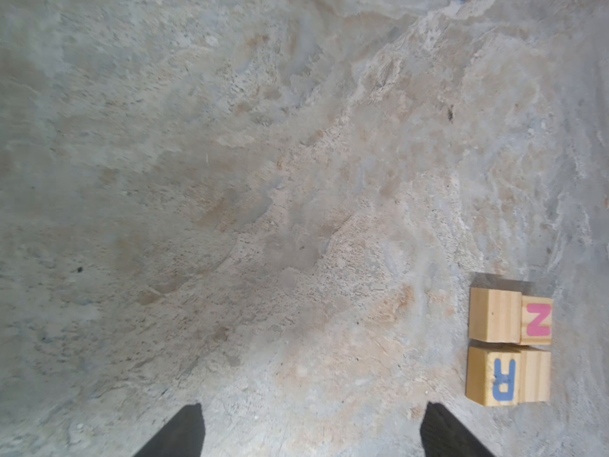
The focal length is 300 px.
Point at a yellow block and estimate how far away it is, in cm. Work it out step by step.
Location: (494, 306)
Edges: (469, 314), (520, 317)
Size in the image = √((520 - 469)² + (317 - 314)²) = 51 px
Physical size ≈ 3.2 cm
Distance = focal length · physical size / size in the image = 300 · 3.2 / 51 = 18.8 cm
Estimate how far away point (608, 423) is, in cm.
24.3
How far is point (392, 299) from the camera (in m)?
0.174
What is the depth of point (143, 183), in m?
0.131
